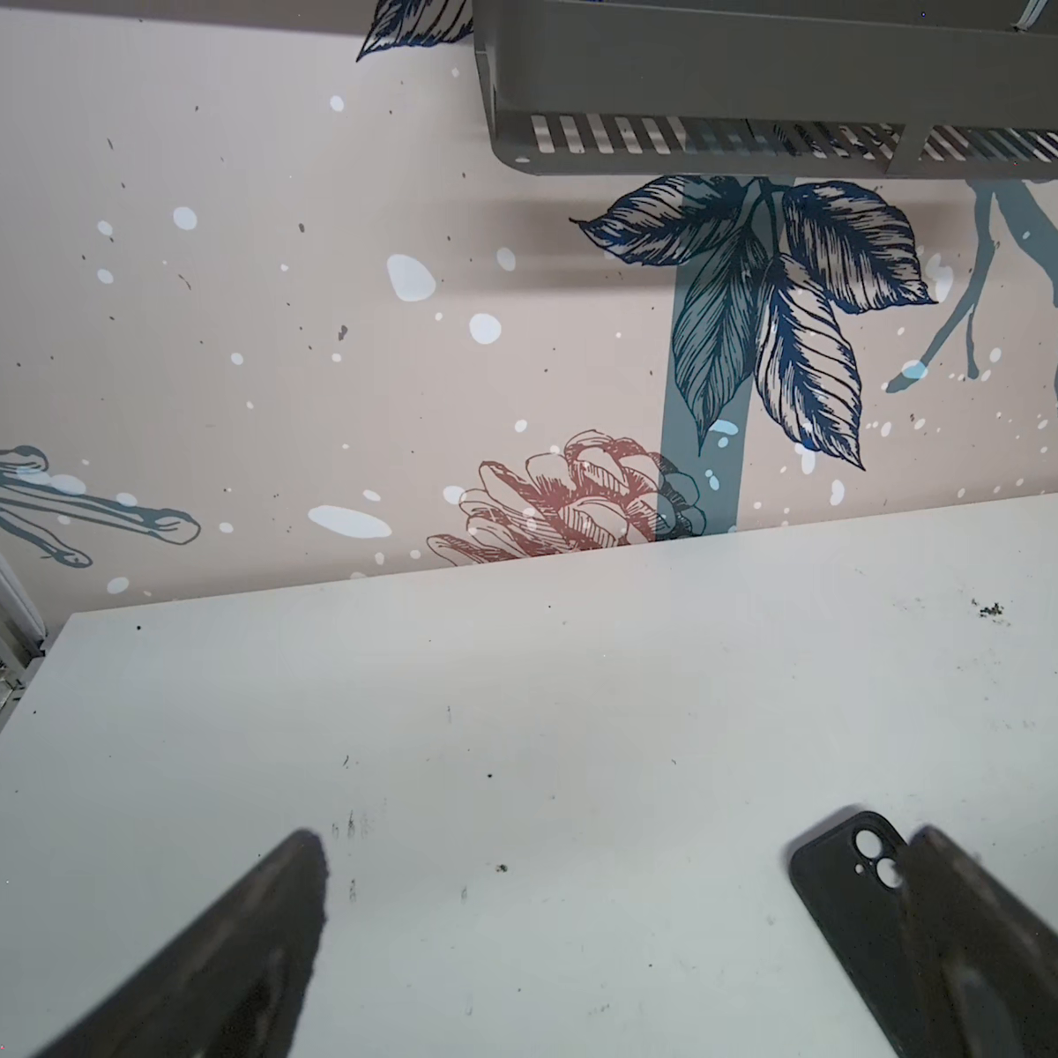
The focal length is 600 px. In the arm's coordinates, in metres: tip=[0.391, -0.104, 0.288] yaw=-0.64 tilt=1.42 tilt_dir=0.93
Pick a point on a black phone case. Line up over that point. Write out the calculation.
Black phone case: at (853, 905)
Where the gripper would land: below the picture
Offset right in the picture ≈ 0.155 m
Offset up in the picture ≈ 0.110 m
Picture right, in the arm's axes = (cos(yaw), sin(yaw)) = (cos(-0.64), sin(-0.64)) = (0.802, -0.597)
Picture up, in the arm's axes = (-sin(yaw), cos(yaw)) = (0.597, 0.802)
Move = offset right × picture right + offset up × picture up = 0.155 × (0.802, -0.597) + 0.110 × (0.597, 0.802) = (0.190, -0.004) m
Goal = tip + move = (0.391, -0.104) + (0.190, -0.004) = (0.581, -0.108) m
Length of the move = √(0.190² + (-0.004)²) = 0.190 m
Lined up already (within 0.02 m)? 0.190 ≥ 0.02, so no
